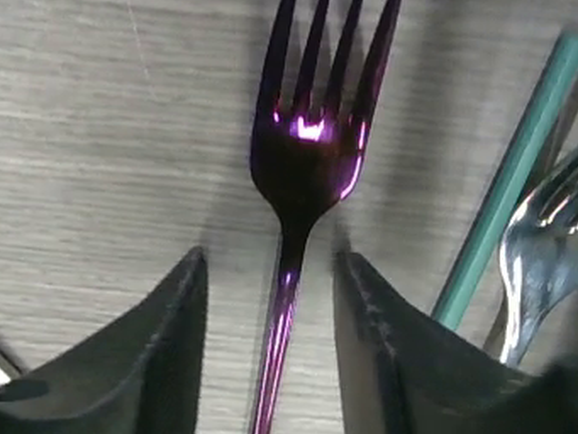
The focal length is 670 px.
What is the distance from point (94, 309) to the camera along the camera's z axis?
0.524 ft

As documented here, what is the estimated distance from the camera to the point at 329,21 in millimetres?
124

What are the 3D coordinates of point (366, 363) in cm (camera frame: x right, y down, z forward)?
(1.0, 1.8, 8.5)

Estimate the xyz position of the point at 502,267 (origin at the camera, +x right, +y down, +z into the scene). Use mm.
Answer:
(49, 11, 153)

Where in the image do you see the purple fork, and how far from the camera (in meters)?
(316, 134), 0.133 meters

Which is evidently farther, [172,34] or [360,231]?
[360,231]

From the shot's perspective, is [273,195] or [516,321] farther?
[516,321]

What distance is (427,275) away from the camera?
155 millimetres

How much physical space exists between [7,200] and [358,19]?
0.275 feet

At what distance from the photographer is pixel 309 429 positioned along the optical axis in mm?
182

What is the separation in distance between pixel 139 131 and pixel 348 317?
61 millimetres

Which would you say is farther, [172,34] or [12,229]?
[12,229]

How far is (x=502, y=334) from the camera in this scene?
165 mm

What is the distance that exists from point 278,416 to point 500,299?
2.58 inches

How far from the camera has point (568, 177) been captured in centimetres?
14.1

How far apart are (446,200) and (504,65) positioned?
0.032m

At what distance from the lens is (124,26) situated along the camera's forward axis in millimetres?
124

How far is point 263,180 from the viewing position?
0.457 feet
